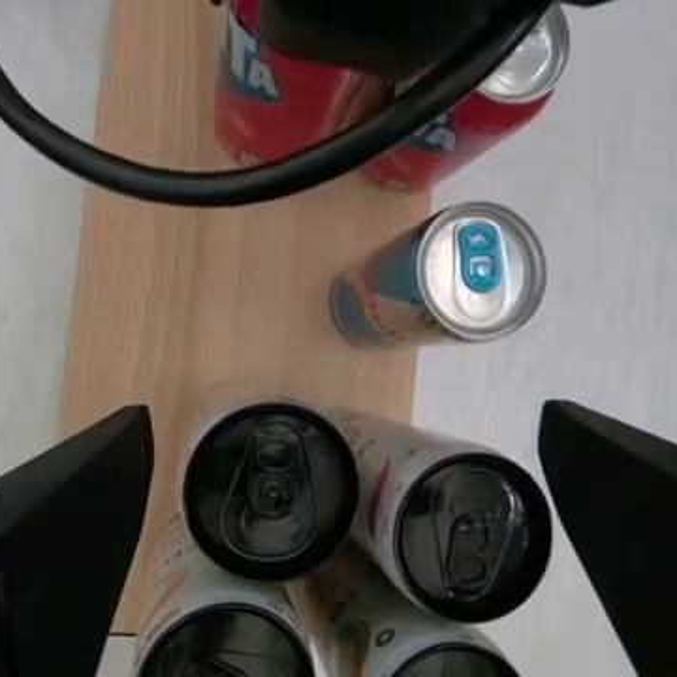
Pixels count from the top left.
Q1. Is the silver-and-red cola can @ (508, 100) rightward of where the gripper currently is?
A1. yep

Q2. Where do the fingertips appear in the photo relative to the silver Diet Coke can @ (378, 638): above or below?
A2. above

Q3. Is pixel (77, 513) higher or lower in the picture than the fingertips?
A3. lower

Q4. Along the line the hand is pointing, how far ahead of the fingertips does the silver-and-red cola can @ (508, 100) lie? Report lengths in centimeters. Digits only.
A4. 15.9

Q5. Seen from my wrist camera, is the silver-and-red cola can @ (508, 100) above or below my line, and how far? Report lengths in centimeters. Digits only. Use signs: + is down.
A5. -6.0

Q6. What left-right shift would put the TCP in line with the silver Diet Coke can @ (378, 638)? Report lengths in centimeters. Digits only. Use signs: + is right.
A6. 2.1

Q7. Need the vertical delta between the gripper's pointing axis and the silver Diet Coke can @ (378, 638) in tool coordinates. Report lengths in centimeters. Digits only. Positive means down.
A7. 10.8

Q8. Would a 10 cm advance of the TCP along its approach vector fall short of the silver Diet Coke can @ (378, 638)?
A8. nope

